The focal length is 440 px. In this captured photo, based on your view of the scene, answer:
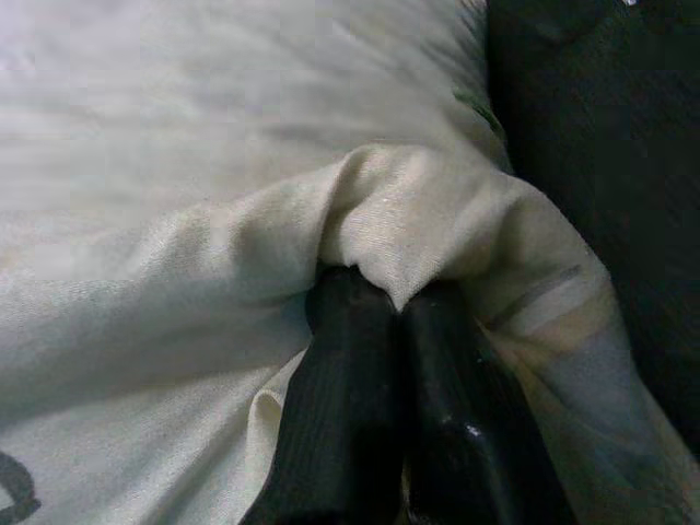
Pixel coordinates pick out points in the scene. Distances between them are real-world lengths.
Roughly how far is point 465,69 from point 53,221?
0.757ft

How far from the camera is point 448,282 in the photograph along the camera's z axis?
0.262 ft

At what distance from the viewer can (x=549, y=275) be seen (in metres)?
0.097

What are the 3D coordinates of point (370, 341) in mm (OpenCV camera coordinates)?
(3, 13, 68)

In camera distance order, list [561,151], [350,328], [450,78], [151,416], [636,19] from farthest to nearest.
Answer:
[561,151] > [636,19] > [450,78] > [151,416] > [350,328]

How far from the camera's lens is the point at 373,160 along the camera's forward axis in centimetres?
9.6

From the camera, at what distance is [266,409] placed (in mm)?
92

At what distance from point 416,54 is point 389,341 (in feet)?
0.655

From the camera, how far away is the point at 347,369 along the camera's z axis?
0.063m

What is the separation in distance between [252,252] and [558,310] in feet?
0.218

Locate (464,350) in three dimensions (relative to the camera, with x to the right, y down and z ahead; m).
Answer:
(0.017, 0.013, 0.065)

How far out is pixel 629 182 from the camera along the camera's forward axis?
293 mm

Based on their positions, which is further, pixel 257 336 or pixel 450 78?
pixel 450 78

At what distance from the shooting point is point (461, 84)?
0.239m

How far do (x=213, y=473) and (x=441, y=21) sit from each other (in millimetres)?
271

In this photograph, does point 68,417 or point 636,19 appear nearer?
point 68,417

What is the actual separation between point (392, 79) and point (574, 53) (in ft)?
0.650

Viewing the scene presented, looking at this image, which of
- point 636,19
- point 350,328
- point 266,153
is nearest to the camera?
point 350,328

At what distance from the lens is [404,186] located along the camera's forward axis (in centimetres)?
8.9

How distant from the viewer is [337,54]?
0.196 meters

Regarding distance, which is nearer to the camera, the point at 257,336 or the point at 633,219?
the point at 257,336

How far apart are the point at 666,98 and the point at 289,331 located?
0.275 metres

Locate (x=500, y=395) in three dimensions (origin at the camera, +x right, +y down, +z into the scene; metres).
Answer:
(0.020, 0.019, 0.061)
